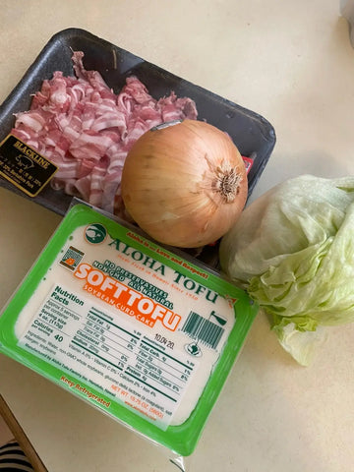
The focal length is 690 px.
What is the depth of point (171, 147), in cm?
47.4
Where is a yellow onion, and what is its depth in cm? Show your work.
Position in the image: (184, 184)
Edge pixels: (165, 126), (205, 244)
Size in pixels = √((205 - 165)² + (244 - 126)²) = 125 px
Actual size ≈ 8.6 cm
Distance from the camera = focal length · actual size / size in pixels = 690 · 8.6 / 125 = 47.5 cm
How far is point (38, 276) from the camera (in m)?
0.495
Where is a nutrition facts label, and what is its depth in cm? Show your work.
Position in the image: (109, 355)
Edge pixels: (36, 316), (182, 394)
Size in pixels = √((182 - 36)² + (394 - 316)²) = 166 px
Actual size ≈ 11.7 cm
Distance from the camera = focal length · actual size / size in pixels = 690 · 11.7 / 166 = 48.6 cm
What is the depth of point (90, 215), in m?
0.513
